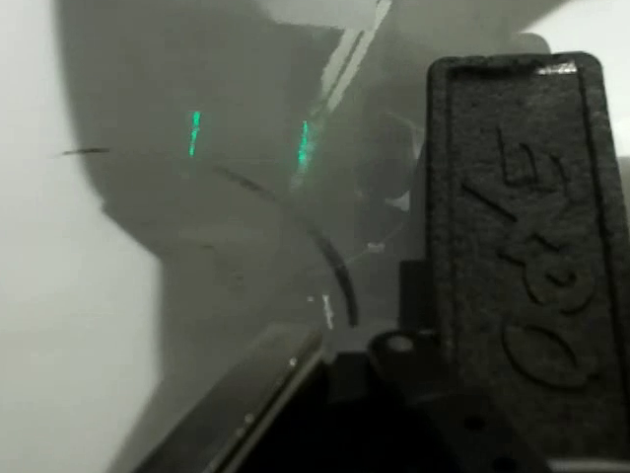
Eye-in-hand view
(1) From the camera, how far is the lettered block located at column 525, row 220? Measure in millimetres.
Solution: 173 millimetres.
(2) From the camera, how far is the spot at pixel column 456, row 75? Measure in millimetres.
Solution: 203 millimetres.
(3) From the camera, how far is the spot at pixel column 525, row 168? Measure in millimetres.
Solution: 181 millimetres.
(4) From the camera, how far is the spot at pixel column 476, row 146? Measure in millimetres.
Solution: 189 millimetres.
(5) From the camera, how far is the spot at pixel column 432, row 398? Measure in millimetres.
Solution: 100 millimetres.
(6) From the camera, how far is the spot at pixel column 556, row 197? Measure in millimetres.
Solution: 175 millimetres.
